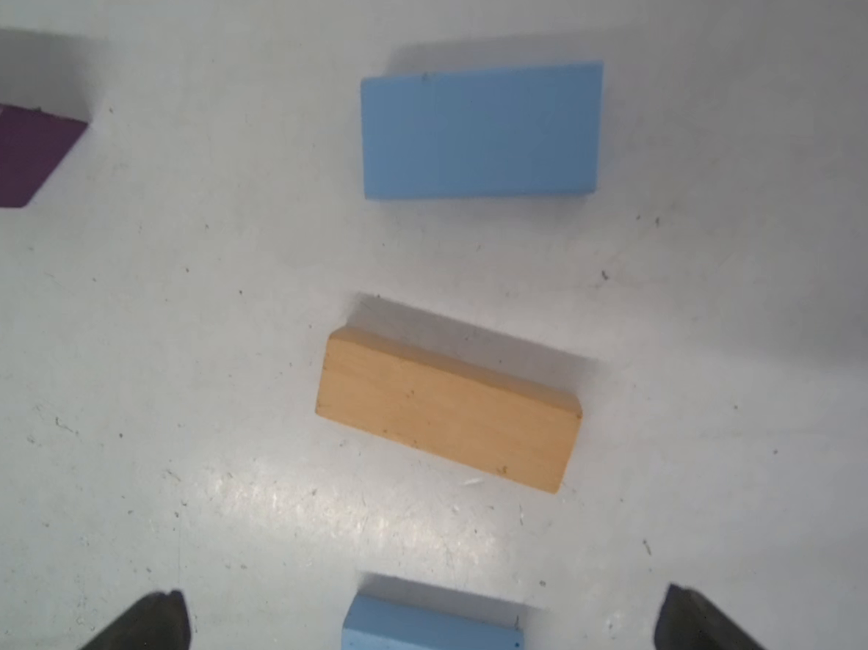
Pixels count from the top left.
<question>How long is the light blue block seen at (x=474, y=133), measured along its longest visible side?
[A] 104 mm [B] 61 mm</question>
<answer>[B]</answer>
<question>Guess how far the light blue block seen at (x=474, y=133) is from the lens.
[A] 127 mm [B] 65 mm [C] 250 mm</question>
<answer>[A]</answer>
